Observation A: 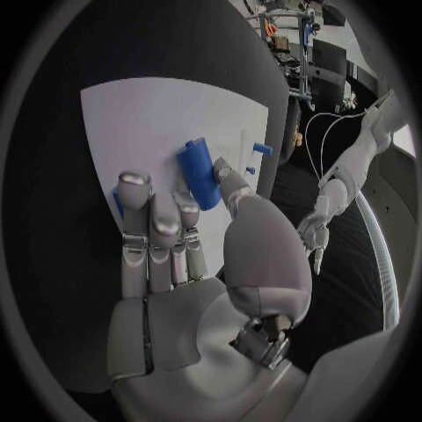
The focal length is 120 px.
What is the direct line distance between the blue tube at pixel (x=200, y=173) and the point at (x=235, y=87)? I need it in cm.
15.1

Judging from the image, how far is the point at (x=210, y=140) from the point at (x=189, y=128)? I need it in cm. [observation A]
4.0

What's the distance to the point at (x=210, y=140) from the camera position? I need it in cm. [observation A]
15.6

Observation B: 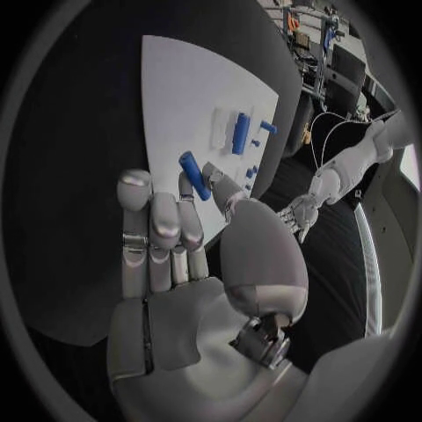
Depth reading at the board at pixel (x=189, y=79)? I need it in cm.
11.6

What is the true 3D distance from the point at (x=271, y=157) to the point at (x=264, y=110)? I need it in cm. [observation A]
22.6

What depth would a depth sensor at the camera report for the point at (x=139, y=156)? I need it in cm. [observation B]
13.3

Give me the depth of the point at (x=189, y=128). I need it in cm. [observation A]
12.6

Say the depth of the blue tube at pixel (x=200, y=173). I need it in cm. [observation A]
12.5

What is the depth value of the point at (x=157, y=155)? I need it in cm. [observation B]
14.4

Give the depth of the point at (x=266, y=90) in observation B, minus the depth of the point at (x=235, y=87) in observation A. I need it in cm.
6.9

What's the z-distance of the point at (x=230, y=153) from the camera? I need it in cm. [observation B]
25.0

